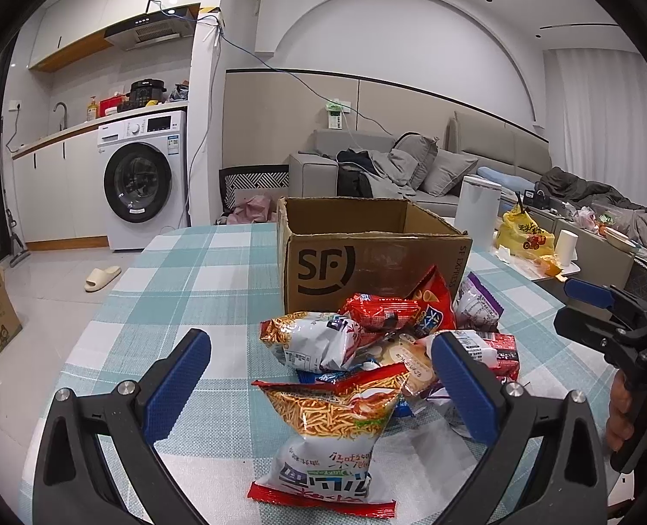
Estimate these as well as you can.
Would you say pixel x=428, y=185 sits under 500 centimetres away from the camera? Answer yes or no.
yes
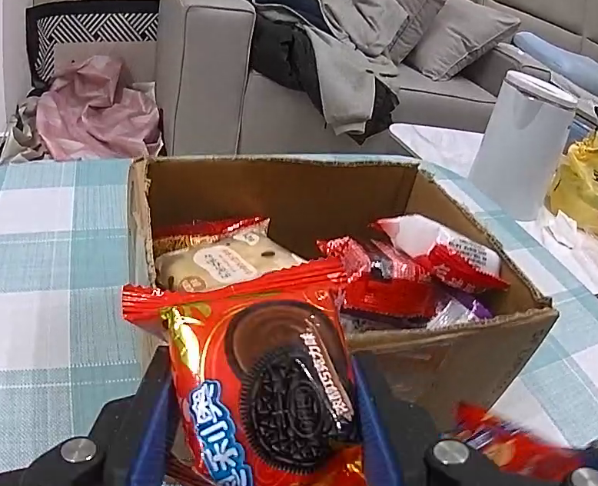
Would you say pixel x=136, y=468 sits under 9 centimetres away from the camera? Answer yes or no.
yes
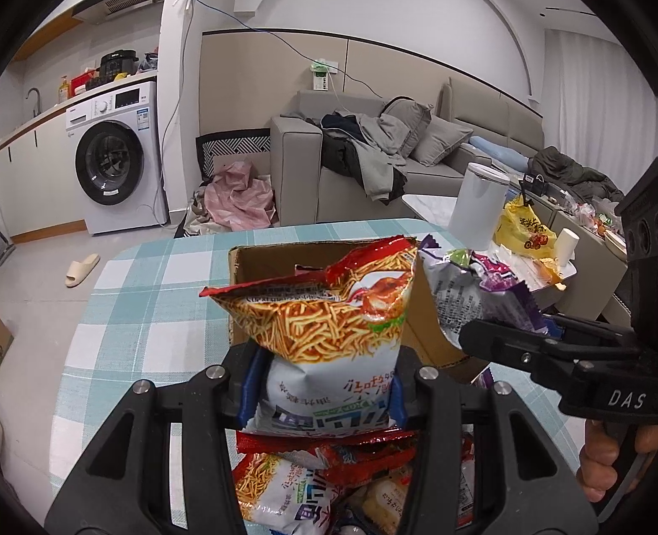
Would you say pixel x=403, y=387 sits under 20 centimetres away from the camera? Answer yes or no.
yes
